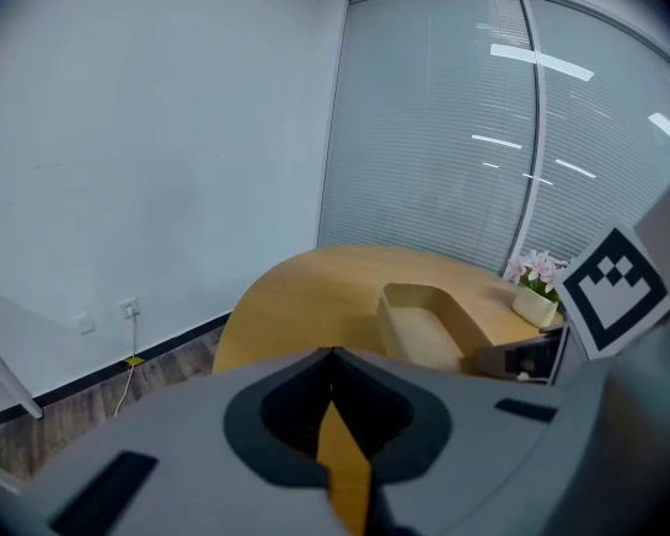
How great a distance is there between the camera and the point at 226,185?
75.0cm

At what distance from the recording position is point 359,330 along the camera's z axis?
0.290 metres

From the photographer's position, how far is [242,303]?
0.974 feet

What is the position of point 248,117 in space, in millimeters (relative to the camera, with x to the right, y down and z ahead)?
(-412, -727, 687)

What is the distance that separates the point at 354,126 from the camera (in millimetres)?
820

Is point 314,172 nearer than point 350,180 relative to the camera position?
No

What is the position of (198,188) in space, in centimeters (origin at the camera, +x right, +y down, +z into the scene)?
(-59.7, -34.5, 65.7)

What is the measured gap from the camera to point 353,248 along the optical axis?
686 millimetres

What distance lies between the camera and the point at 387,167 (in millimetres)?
816

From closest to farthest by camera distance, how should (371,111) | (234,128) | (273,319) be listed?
(273,319) < (234,128) < (371,111)

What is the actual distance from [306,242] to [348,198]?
452 millimetres

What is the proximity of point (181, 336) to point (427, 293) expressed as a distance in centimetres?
120.6

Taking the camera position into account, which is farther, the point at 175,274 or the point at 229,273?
the point at 229,273

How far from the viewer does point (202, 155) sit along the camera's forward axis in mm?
610

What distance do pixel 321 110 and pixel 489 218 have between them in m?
1.027

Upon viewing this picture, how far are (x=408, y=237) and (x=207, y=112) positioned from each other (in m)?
1.090

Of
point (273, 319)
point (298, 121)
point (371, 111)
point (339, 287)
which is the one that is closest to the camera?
point (273, 319)

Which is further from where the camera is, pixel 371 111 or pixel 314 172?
pixel 314 172

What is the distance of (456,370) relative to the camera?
176 millimetres

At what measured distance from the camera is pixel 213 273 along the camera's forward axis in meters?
0.861

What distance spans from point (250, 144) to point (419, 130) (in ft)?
2.658

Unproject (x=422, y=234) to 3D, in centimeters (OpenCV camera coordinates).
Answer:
(41.7, -15.9, 83.1)

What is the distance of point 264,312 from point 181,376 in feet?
3.144
